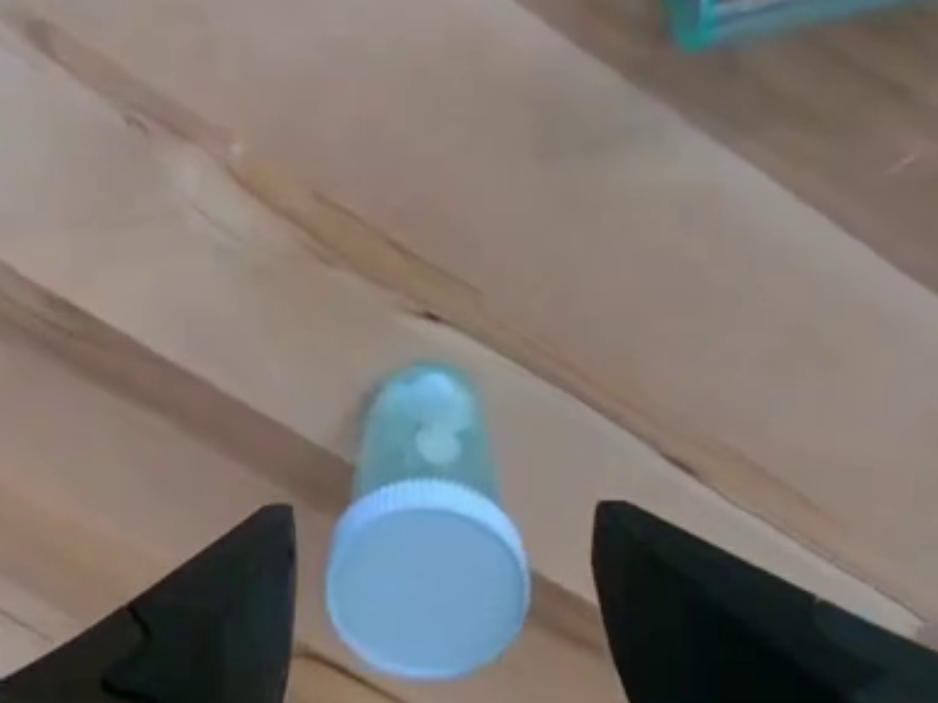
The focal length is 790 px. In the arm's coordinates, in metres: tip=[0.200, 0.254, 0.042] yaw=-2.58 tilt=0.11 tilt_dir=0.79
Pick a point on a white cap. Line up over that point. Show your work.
White cap: pixel (428, 567)
Spot straight below the gripper: (457, 531)
Offset right in the picture ≈ -0.004 m
Offset up in the picture ≈ 0.001 m
Picture right, in the arm's axes = (cos(yaw), sin(yaw)) = (cos(-2.58), sin(-2.58)) = (-0.846, -0.533)
Picture up, in the arm's axes = (-sin(yaw), cos(yaw)) = (0.533, -0.846)
Move = offset right × picture right + offset up × picture up = -0.004 × (-0.846, -0.533) + 0.001 × (0.533, -0.846) = (0.004, 0.001) m
Target = tip + move = (0.200, 0.254) + (0.004, 0.001) = (0.204, 0.255) m
Length of the move = √(0.004² + 0.001²) = 0.004 m
Lined up to begin with (within 0.02 m)? 0.004 < 0.02, so yes
